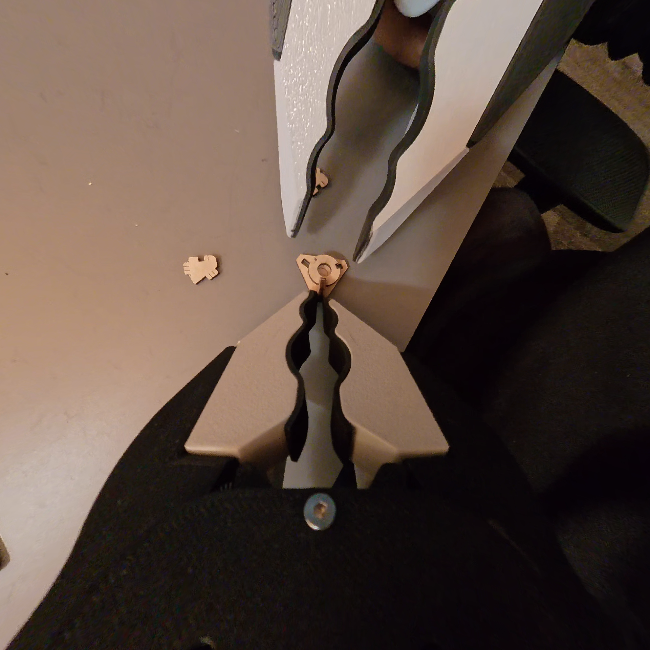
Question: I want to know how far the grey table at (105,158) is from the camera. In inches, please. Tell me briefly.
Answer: The distance from the camera to the grey table at (105,158) is 5.4 in.

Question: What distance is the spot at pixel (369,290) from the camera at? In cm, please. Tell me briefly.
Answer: The depth of the spot at pixel (369,290) is 16.3 cm.

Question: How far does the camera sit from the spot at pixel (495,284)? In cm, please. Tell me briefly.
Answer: In camera coordinates, the spot at pixel (495,284) has a depth of 18.8 cm.

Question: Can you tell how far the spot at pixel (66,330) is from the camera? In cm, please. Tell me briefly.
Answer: The spot at pixel (66,330) sits 13.4 cm from the camera.

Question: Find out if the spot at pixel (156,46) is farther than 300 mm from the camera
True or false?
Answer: false

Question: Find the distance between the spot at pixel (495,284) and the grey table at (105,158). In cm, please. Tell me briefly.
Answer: distance from the spot at pixel (495,284) to the grey table at (105,158) is roughly 24.0 cm

